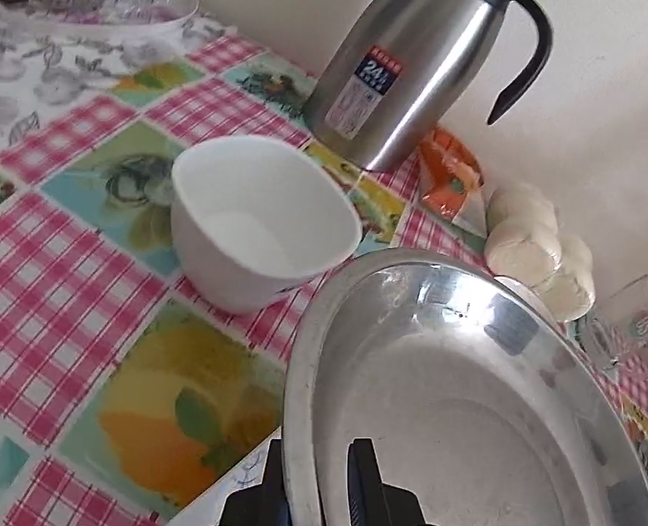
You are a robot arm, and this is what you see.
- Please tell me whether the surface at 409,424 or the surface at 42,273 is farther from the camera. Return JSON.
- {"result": "surface at 42,273"}
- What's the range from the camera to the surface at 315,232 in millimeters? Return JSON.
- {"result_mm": 303}
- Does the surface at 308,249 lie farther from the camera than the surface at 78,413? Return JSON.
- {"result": true}
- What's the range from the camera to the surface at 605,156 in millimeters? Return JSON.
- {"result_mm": 502}
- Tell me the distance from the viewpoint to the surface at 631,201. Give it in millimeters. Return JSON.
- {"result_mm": 519}
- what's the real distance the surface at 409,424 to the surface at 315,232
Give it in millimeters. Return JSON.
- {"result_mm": 170}
